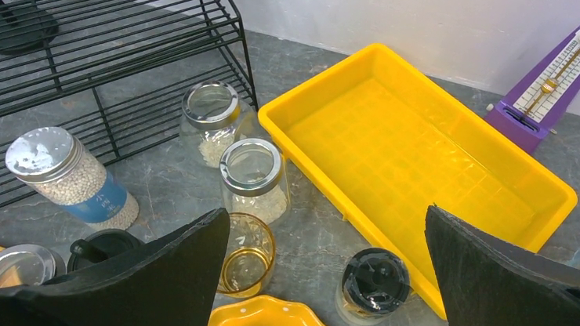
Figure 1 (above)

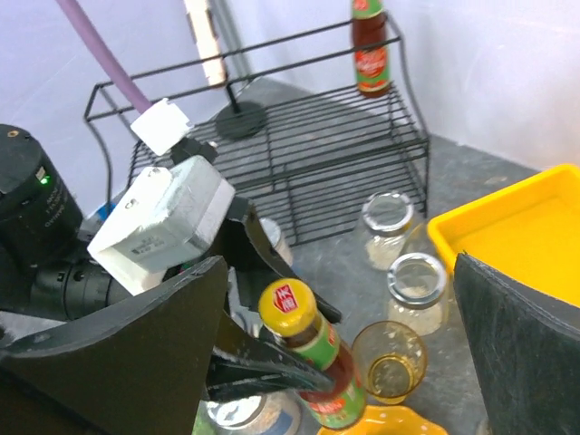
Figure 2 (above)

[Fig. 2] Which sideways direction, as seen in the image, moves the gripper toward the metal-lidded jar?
Right.
